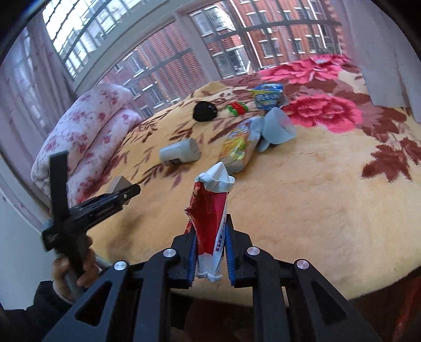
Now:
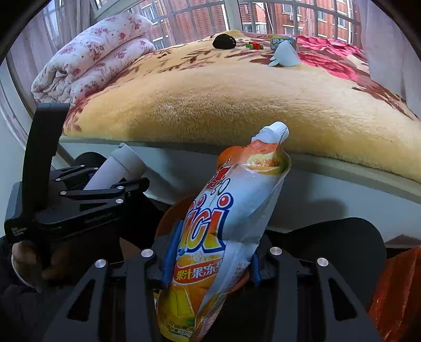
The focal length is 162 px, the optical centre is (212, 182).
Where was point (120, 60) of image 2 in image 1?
[108, 145]
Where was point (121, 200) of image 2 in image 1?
moved
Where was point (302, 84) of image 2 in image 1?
[297, 230]
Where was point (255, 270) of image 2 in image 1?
on the gripper
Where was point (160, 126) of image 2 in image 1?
hidden
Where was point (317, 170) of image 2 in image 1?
hidden
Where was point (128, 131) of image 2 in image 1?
hidden
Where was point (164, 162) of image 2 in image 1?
hidden
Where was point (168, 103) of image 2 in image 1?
hidden
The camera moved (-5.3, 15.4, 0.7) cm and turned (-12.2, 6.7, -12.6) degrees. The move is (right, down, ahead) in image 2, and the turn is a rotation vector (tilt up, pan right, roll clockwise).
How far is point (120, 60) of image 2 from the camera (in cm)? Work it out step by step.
Same point in image 1: (108, 145)
Lens distortion: too large to triangulate
Depth: about 45.7 cm
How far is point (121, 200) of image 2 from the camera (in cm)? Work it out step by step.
Same point in image 1: it moved, so can't triangulate
Depth: about 12.3 cm
